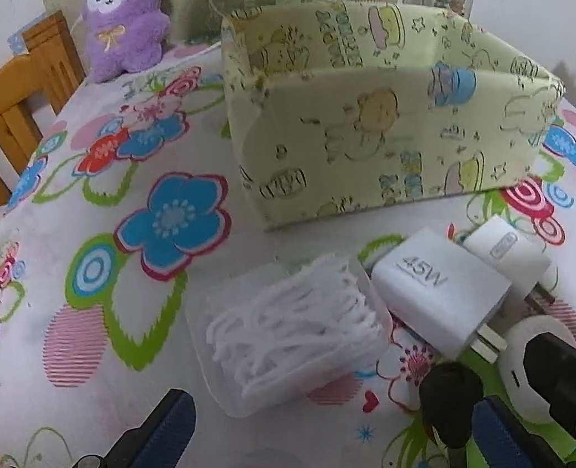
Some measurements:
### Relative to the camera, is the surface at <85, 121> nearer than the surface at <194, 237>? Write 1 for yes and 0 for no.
0

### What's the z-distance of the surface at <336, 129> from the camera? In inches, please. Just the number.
6.0

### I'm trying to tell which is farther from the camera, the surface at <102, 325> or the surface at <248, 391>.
surface at <102, 325>

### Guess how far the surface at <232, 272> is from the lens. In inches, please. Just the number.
7.5

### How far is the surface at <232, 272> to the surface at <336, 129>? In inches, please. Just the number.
3.8

